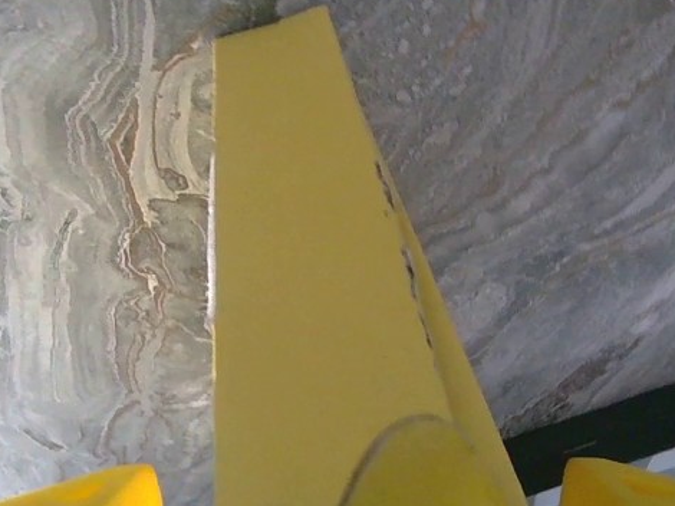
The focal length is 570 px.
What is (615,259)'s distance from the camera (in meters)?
0.26

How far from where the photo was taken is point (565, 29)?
0.17 m

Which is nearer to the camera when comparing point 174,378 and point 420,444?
point 420,444

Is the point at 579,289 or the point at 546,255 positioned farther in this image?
the point at 579,289

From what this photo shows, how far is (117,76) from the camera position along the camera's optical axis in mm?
148

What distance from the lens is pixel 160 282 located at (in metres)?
0.20

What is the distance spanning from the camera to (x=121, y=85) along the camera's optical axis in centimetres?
15.1

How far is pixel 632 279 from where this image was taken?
0.27 metres

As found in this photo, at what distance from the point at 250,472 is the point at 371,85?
0.402 ft

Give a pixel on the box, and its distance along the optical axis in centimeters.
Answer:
(313, 308), 8.9 centimeters

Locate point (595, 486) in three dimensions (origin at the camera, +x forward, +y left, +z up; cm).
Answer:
(7.8, -3.7, -3.3)

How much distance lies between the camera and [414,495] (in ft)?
0.23

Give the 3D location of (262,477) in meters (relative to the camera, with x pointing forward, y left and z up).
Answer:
(0.074, 0.010, -0.030)

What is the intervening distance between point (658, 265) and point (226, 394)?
0.25 m

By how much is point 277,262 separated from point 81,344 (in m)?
0.15

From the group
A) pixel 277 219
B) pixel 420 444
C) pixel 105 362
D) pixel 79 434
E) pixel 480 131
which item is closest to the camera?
pixel 420 444

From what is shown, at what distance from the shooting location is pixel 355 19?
0.15 metres

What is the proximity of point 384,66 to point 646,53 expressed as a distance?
0.09 m
